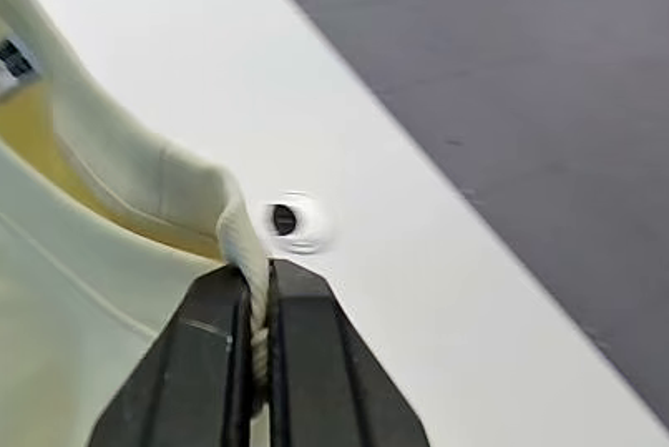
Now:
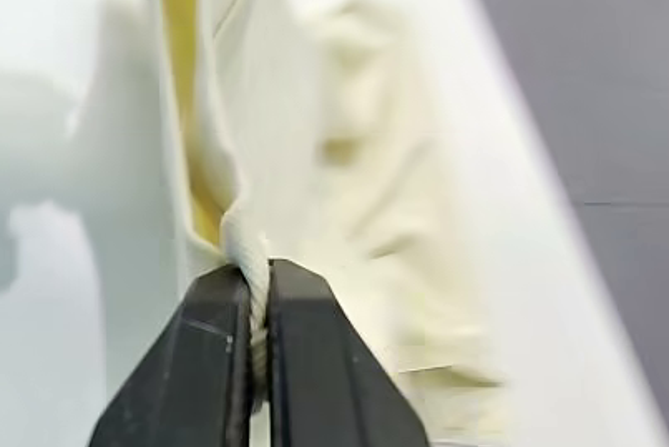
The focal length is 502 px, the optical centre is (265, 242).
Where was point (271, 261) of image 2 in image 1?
on the gripper
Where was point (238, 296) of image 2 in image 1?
on the gripper
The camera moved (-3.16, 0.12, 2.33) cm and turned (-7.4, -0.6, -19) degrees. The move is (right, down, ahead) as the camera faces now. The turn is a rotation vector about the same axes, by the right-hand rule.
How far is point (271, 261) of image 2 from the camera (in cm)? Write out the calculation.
In image 1: it moves with the camera, so can't triangulate
Estimated depth: about 8.8 cm
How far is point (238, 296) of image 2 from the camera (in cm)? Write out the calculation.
In image 1: it moves with the camera, so can't triangulate
Estimated depth: about 7.8 cm
